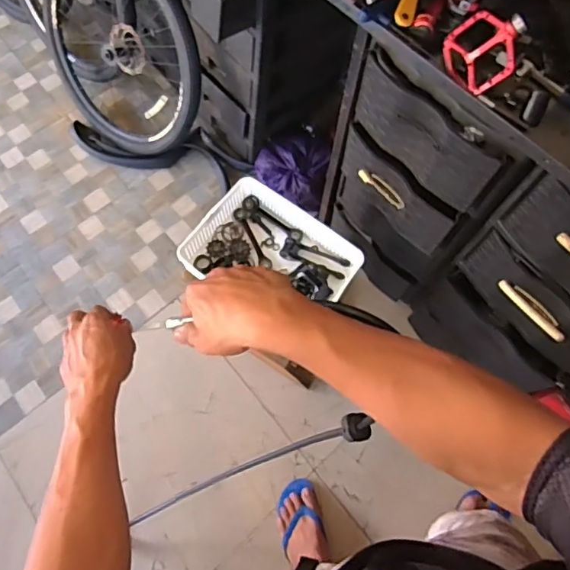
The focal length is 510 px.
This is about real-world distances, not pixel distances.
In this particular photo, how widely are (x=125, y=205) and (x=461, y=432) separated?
4.673 feet

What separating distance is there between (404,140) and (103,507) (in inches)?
30.09

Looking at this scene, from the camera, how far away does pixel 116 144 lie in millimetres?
1684

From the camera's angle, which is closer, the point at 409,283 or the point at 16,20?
the point at 409,283

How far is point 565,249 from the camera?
820 mm

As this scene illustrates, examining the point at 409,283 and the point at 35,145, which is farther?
the point at 35,145

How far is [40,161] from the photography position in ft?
5.55

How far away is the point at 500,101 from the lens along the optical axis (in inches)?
30.66

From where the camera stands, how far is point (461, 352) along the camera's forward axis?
1326 millimetres

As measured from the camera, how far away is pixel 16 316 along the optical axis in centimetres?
152.0

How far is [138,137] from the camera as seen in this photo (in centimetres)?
161.5

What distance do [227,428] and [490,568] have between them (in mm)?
942

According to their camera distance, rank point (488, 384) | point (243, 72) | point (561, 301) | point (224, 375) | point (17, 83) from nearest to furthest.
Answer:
point (488, 384) → point (561, 301) → point (243, 72) → point (224, 375) → point (17, 83)

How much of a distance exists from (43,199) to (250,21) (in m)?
0.96

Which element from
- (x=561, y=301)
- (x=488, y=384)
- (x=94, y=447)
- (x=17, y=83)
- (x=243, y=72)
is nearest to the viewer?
(x=488, y=384)

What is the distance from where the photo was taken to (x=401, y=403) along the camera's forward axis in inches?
15.96

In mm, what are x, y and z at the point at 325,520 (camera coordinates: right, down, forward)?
(97, 571, 1387)

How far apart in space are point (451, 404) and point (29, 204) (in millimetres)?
1614

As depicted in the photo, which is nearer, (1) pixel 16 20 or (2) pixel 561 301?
(2) pixel 561 301

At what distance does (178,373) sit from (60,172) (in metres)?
0.80

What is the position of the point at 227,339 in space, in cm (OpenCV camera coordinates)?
(-5.0, 4.5, 45.6)

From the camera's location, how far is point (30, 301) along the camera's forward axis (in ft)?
5.01

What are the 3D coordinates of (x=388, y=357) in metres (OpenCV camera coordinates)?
(0.079, 0.053, 0.410)
